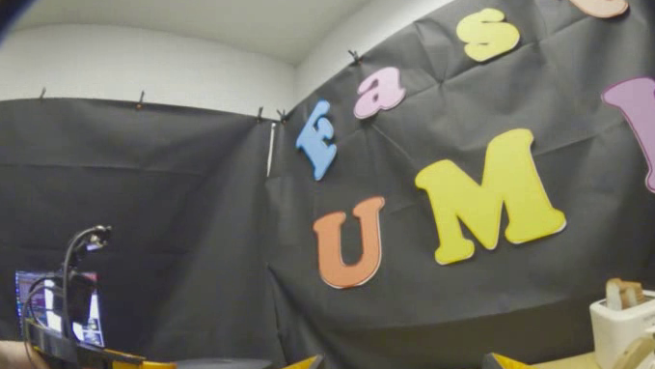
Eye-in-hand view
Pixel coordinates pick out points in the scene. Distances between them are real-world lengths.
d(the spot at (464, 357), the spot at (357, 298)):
0.4m.
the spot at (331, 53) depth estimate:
2.4m.
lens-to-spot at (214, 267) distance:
1.3m.
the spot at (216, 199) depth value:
1.5m.
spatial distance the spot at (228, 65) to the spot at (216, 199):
1.5m.
